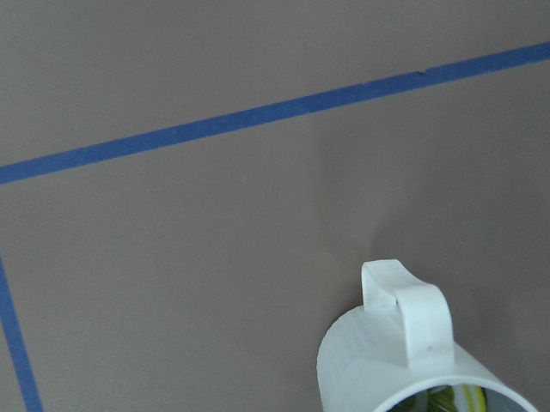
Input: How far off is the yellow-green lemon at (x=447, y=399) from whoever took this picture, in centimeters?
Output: 19.6 centimeters
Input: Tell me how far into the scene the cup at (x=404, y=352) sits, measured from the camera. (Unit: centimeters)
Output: 16.5 centimeters
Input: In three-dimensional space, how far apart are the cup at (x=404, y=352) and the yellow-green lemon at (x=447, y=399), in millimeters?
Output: 56 millimeters
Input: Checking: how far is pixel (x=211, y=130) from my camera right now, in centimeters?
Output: 22.8 centimeters
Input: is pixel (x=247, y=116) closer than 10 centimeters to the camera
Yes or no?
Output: no
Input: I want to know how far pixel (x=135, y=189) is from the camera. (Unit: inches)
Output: 9.0 inches
